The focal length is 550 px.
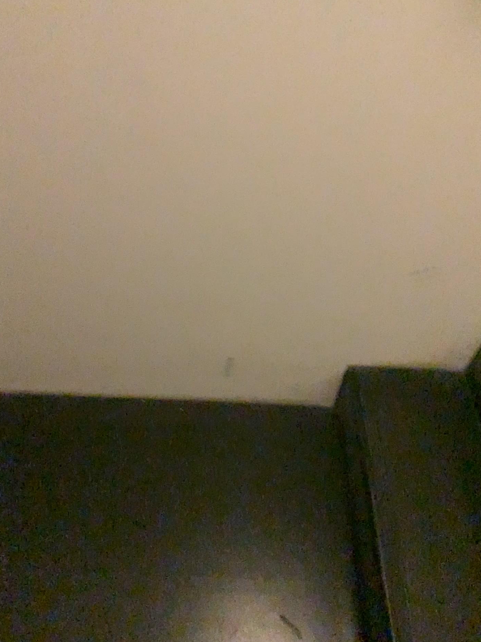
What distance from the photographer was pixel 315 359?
1.26m

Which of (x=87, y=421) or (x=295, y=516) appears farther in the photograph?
(x=87, y=421)

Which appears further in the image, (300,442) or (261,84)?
(300,442)

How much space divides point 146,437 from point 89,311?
0.36 metres

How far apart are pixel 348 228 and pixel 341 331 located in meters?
0.29

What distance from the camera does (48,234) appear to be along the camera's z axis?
3.16 feet

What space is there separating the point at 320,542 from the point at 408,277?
59 cm

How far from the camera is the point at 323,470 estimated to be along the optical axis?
1.28 m

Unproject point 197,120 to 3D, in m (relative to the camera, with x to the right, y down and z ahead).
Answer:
(-0.06, -0.29, 0.80)

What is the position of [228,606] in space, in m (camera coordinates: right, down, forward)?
(-0.02, 0.56, 1.08)

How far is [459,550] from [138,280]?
30.8 inches

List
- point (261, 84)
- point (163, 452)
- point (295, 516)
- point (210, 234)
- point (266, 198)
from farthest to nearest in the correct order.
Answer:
point (163, 452) → point (295, 516) → point (210, 234) → point (266, 198) → point (261, 84)

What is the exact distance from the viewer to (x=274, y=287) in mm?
1074

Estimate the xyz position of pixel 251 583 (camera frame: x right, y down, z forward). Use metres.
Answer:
(0.02, 0.53, 1.11)

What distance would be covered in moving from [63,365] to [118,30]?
79cm

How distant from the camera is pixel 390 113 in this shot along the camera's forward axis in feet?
2.58

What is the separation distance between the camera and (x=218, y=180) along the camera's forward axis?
88 centimetres

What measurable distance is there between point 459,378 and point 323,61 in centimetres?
80

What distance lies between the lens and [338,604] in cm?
109

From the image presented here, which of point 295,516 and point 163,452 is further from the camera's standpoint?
point 163,452

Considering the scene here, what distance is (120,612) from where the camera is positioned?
1.06 m

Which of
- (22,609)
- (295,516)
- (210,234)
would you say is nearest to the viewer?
(210,234)

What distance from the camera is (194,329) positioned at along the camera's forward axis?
1171 mm
